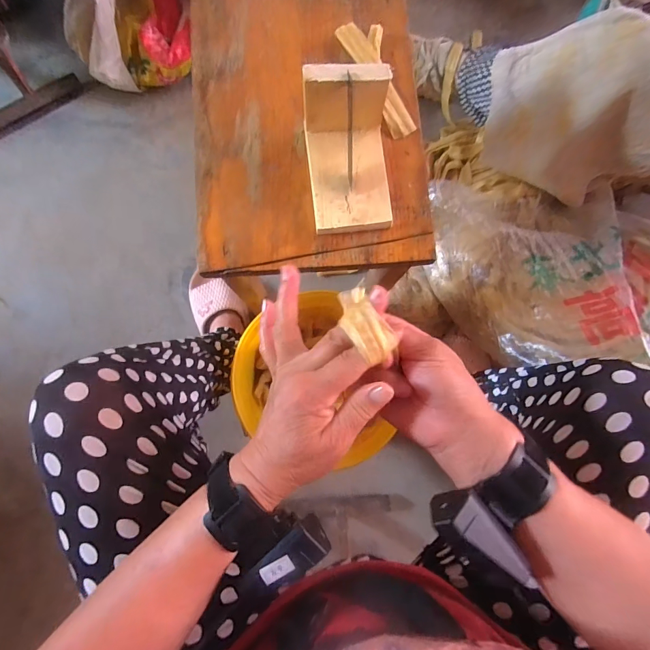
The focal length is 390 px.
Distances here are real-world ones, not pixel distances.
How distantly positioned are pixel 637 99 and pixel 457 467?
2.008 feet

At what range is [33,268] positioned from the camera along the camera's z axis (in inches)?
32.22

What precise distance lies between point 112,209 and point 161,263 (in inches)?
6.17

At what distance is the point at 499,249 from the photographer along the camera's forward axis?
0.648 m

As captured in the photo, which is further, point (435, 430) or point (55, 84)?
point (55, 84)

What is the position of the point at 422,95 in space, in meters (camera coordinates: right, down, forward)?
(0.225, -0.528, 0.907)

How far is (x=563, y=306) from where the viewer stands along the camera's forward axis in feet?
1.995

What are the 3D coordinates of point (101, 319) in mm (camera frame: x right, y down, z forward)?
(-463, -11, 818)

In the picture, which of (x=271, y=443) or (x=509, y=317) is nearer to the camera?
(x=271, y=443)

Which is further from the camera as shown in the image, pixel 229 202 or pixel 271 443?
pixel 229 202

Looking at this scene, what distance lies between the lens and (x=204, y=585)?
27.3cm

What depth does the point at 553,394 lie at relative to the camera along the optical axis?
407 millimetres

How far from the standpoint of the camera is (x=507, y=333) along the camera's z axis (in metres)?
0.681

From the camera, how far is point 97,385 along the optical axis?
34.3 centimetres

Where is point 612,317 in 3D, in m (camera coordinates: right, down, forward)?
(0.423, -0.011, 0.580)

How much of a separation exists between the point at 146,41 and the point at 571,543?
3.484 feet

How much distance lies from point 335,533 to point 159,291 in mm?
583

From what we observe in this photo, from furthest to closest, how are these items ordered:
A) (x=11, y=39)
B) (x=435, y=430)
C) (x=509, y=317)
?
1. (x=11, y=39)
2. (x=509, y=317)
3. (x=435, y=430)

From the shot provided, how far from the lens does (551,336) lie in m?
0.632

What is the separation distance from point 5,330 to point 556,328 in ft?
3.382

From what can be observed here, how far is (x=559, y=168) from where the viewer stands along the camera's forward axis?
670 millimetres

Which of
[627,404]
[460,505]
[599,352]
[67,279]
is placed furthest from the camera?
[67,279]

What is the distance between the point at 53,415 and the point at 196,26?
16.66 inches
